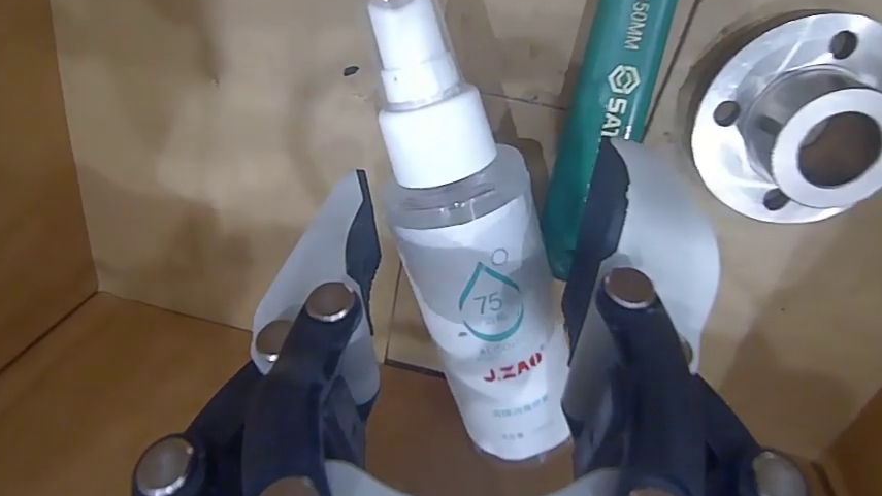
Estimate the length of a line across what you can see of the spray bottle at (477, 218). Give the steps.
Physical size ≈ 3.3 cm
Edges: (397, 245), (532, 200)
Size in pixels = √((532 − 397)² + (245 − 200)²) = 142 px
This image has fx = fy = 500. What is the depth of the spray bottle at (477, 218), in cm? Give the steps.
Depth = focal length × physical size ÷ size in pixels = 500 × 3.3 ÷ 142 = 11.6 cm
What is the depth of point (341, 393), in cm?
7.7
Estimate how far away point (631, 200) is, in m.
0.10
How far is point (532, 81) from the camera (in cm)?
13.8
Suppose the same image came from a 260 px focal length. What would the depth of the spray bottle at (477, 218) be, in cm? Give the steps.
Depth = focal length × physical size ÷ size in pixels = 260 × 3.3 ÷ 142 = 6.0 cm
